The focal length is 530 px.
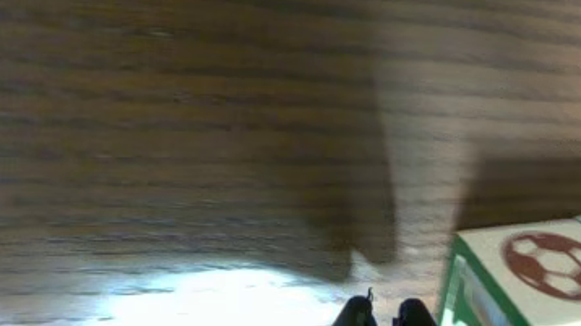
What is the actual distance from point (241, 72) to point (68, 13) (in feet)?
0.079

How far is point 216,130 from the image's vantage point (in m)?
0.087

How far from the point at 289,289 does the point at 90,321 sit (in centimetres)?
3.4

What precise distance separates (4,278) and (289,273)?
0.149 ft

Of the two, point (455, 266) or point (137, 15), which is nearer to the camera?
point (137, 15)

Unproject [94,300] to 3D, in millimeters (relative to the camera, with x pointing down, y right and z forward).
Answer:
(23, -32, 96)

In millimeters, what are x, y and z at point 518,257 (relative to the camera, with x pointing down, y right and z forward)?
(18, 42, 93)

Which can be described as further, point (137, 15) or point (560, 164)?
point (560, 164)

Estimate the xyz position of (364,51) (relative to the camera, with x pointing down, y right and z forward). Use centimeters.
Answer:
(-1.8, 1.2, 8.5)

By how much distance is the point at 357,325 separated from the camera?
0.267 feet

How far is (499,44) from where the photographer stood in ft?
0.293

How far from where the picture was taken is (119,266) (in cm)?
9.4

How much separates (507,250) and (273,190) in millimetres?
45

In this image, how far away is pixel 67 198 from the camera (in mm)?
87

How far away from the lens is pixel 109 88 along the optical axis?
0.266ft

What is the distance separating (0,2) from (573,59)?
0.093 meters

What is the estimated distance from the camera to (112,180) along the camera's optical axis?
88 mm

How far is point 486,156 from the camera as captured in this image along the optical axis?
99 mm

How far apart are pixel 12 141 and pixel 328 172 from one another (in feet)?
0.156

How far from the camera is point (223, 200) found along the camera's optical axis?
93 mm
